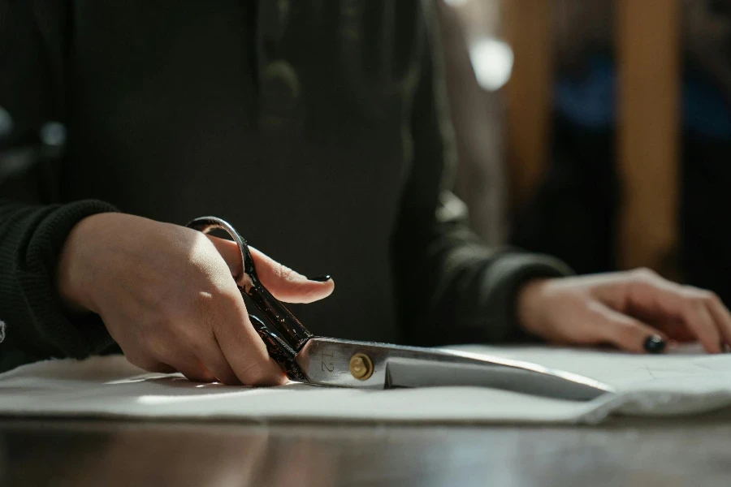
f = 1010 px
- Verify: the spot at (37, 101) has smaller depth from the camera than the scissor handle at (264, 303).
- no
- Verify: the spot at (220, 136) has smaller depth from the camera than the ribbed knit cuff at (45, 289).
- no
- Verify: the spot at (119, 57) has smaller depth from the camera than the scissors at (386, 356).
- no
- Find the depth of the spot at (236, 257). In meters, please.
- It's about 0.648 meters away.
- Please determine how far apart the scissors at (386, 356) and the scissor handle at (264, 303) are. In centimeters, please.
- It's about 9.2 centimeters.
